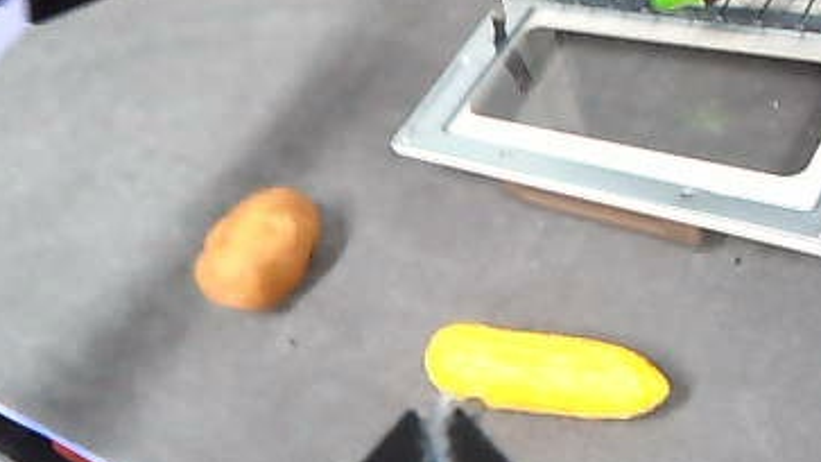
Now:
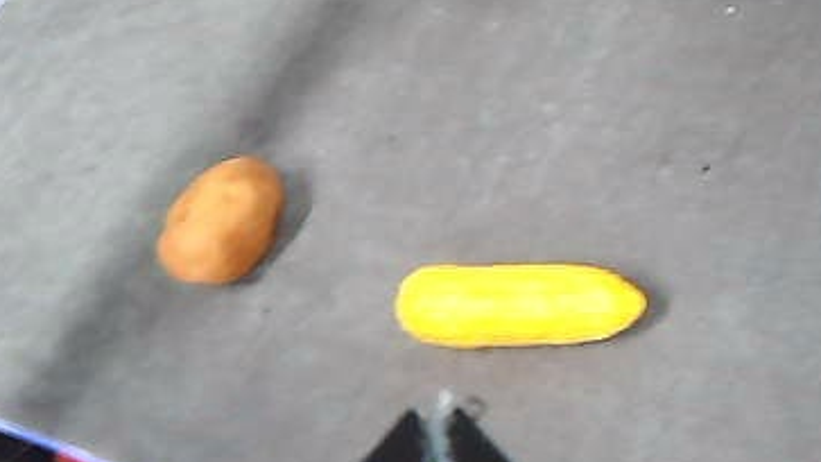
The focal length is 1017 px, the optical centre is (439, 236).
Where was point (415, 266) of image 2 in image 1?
[445, 319]
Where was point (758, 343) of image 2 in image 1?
[775, 442]
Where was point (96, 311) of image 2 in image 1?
[125, 320]
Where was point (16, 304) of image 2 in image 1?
[46, 302]
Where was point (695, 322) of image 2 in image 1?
[715, 413]
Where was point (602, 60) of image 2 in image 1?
[647, 138]
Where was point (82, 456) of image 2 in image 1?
out of view
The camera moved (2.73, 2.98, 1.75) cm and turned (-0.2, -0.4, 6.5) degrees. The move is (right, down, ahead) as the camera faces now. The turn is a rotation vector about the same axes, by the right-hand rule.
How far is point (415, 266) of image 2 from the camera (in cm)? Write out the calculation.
In image 1: (445, 319)
Lens distortion: small
Corrected for the turn = (445, 319) rotated by (0.2, 0.4, -6.5) degrees = (461, 314)
Parallax in y = 314 - 266 = 48 px
Pixels from centre = 314 - 236 = 78 px
Depth = (focal length × move down - pixels from centre × move ahead) / parallax = (1017 × 2.98 - 78 × 1.75) / 48 = (3030.66 - 136.5) / 48 = 2894.16 / 48 = 60.3 cm
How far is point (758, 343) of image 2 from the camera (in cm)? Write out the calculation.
In image 1: (775, 442)
Lens distortion: small
Corrected for the turn = (775, 442) rotated by (0.2, 0.4, -6.5) degrees = (804, 399)
Parallax in y = 399 - 343 = 56 px
Pixels from centre = 399 - 236 = 163 px
Depth = (focal length × move down - pixels from centre × move ahead) / parallax = (1017 × 2.98 - 163 × 1.75) / 56 = (3030.66 - 285.25) / 56 = 2745.41 / 56 = 49.0 cm
